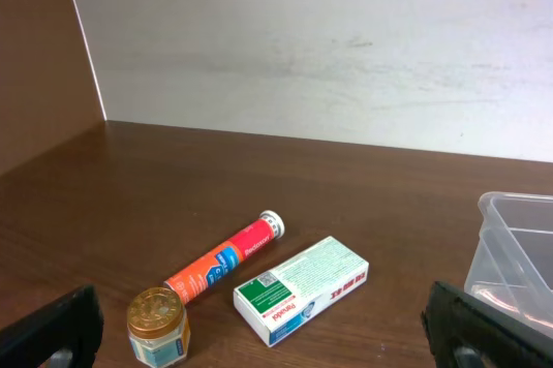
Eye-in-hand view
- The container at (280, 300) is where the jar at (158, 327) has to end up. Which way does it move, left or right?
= right
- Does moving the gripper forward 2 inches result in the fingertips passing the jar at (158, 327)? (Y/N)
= N.
